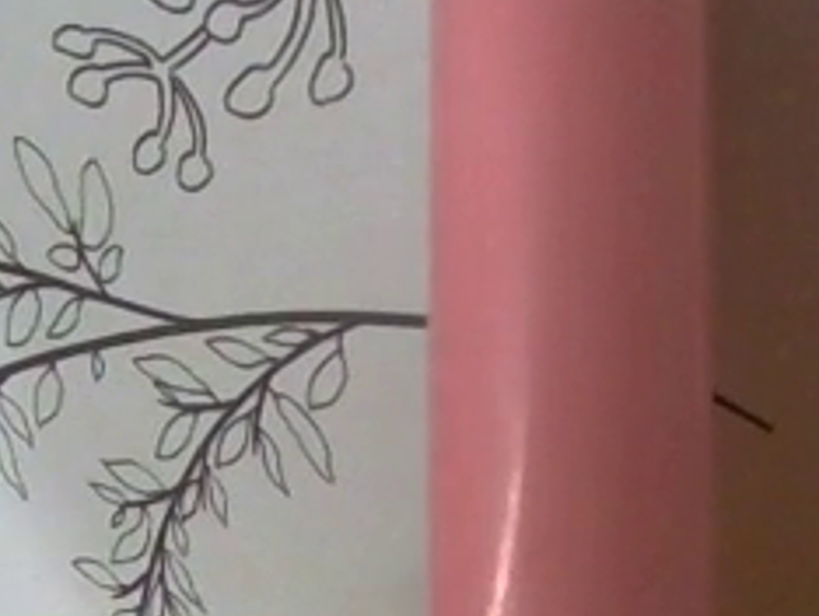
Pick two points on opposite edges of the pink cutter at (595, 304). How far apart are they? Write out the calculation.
Actual size ≈ 1.2 cm
Opposite edges: (432, 304), (708, 304)
Size in the image = 708 − 432 = 276 px
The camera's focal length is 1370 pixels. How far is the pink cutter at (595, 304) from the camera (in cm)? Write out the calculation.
Depth = focal length × actual size / size in the image = 1370 × 1.2 / 276 = 6.0 cm
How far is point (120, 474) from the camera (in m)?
0.11
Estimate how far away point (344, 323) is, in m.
0.09
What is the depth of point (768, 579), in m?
0.08
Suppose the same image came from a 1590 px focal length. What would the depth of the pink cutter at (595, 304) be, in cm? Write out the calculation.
Depth = focal length × actual size / size in the image = 1590 × 1.2 / 276 = 6.9 cm
